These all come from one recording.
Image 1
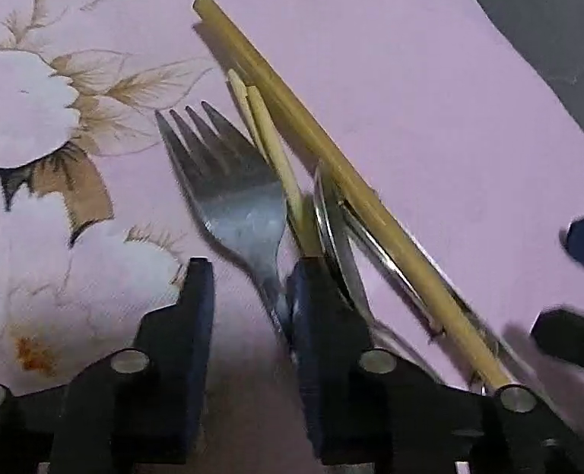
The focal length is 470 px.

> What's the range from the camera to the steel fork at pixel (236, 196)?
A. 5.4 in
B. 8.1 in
A.
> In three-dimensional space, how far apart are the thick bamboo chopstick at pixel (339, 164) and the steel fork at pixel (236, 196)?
1.3 in
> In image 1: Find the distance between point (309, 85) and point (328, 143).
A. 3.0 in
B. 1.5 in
B.
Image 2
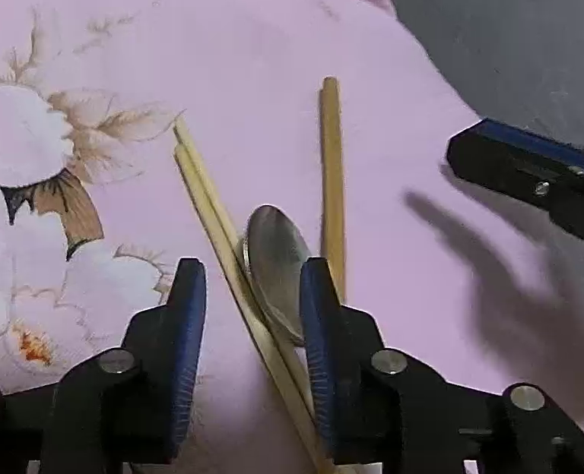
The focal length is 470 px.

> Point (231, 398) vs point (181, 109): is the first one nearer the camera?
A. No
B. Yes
B.
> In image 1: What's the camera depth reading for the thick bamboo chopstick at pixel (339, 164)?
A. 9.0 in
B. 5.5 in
B.
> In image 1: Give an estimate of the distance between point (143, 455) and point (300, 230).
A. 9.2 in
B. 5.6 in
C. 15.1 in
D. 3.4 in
D.
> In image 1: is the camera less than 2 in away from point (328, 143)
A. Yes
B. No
B.
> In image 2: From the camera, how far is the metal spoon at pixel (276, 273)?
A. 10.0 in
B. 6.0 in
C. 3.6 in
B.
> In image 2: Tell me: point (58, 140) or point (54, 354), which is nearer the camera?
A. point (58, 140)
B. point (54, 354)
B.
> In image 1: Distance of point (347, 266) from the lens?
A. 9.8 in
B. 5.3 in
B.
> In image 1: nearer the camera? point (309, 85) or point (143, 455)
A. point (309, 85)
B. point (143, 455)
B.
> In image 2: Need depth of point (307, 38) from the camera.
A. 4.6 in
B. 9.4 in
B.
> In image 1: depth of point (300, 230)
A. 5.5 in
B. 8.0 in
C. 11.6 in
A.
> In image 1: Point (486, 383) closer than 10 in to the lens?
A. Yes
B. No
A.
